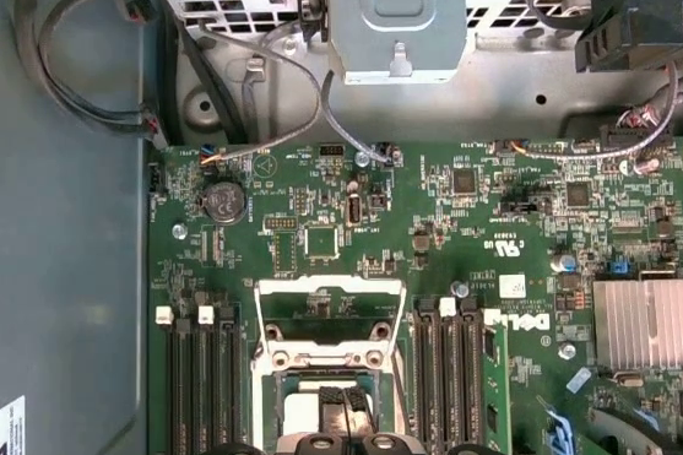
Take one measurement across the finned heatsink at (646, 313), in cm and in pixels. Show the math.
Actual size ≈ 4.3 cm
Edges: (646, 279), (648, 369)
Size in pixels = √((648 - 646)² + (369 - 279)²) = 90 px
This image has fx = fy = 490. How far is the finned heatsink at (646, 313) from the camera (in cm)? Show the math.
Depth = focal length × actual size / size in pixels = 490 × 4.3 / 90 = 23.4 cm
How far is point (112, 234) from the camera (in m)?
0.214
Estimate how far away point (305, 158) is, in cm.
25.2
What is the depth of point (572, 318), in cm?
24.3
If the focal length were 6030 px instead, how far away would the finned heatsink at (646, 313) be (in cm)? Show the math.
Depth = focal length × actual size / size in pixels = 6030 × 4.3 / 90 = 288.1 cm
